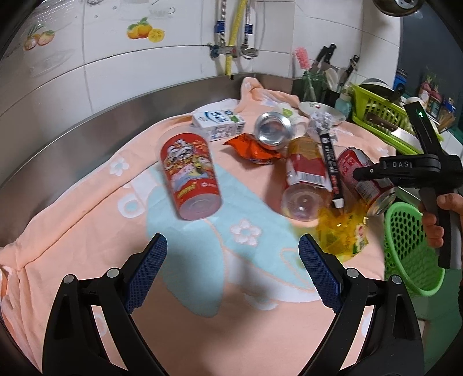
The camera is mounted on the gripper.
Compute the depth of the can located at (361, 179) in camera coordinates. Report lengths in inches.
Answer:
roughly 8 inches
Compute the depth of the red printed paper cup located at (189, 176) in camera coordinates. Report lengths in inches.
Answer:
roughly 8 inches
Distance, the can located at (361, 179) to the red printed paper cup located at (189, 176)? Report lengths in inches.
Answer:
roughly 9 inches
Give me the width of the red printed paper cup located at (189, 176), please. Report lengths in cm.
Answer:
roughly 6 centimetres
